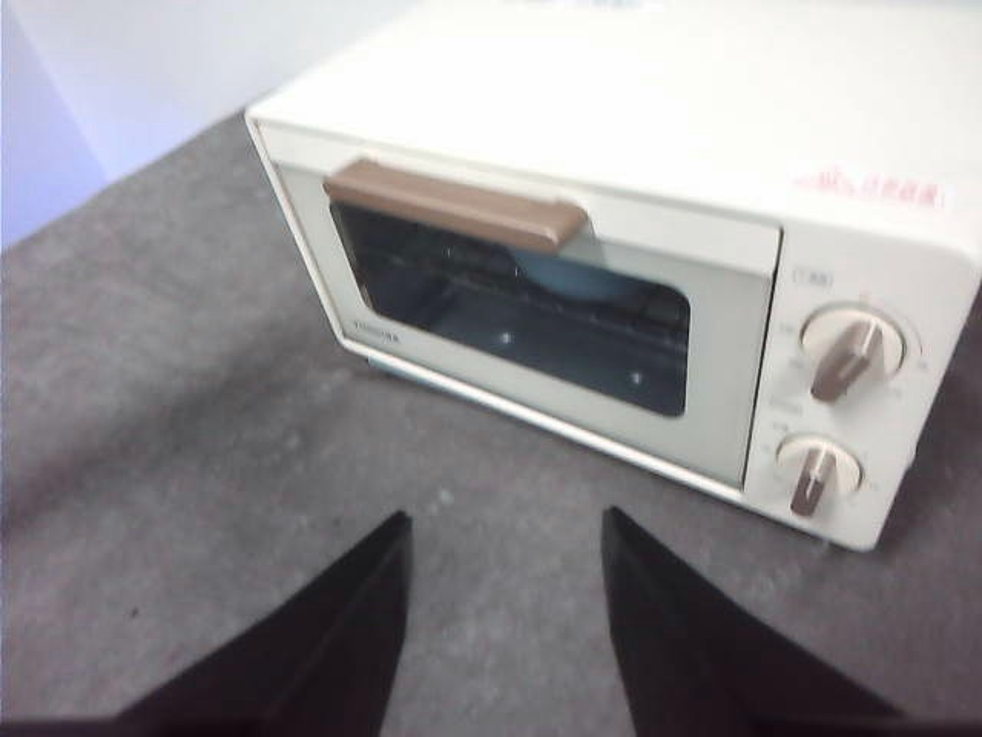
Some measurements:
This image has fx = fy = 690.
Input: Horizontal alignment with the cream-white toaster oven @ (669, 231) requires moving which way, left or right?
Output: Right.
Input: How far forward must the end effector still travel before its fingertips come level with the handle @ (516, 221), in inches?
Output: 7.6 in.
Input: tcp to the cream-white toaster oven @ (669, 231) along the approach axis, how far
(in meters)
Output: 0.179 m.
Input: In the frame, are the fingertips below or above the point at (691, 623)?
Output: Above.
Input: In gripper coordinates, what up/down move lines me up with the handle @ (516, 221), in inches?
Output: 0.9 in up.
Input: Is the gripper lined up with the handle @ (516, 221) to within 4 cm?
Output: Yes.
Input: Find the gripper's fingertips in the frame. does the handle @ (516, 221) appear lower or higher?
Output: Higher.
